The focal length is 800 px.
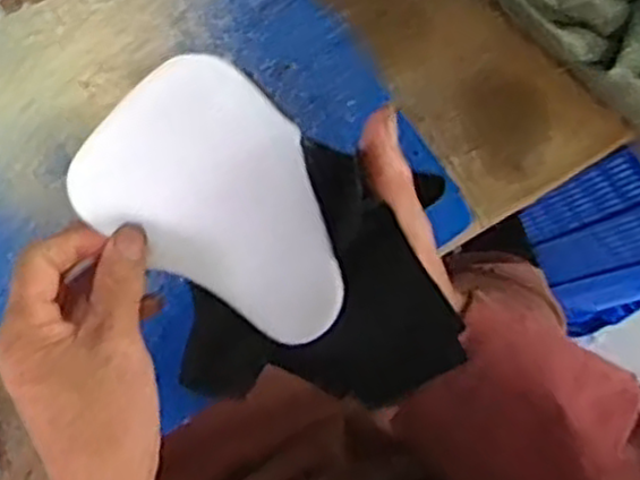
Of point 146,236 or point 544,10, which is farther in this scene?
point 544,10

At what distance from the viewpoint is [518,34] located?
55.9 centimetres

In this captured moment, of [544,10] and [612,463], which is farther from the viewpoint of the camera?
[544,10]

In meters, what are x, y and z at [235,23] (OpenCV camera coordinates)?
(-0.058, -0.147, 0.530)

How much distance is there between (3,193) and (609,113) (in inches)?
15.58

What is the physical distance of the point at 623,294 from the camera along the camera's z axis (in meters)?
1.200

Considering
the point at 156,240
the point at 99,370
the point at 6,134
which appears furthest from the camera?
the point at 6,134

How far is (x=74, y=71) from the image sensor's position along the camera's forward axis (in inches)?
19.93

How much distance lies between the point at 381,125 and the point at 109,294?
0.471 feet

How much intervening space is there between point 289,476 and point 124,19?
325 mm

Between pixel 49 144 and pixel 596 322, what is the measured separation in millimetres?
948

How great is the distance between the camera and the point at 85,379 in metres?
0.336

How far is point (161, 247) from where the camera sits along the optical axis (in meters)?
0.379

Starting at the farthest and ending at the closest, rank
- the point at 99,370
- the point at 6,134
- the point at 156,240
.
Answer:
1. the point at 6,134
2. the point at 156,240
3. the point at 99,370

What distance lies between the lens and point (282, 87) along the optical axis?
1.742 ft

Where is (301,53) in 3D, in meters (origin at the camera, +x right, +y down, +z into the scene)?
(-0.013, -0.126, 0.537)

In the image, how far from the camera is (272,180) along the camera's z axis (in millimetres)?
364

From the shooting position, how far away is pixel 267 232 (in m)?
0.369

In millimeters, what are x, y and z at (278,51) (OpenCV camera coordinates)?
(-29, -128, 534)

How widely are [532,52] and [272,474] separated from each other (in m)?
0.335

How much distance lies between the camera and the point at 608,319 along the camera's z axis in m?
1.237

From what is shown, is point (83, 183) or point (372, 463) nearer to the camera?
point (83, 183)

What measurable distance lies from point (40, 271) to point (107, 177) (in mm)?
53
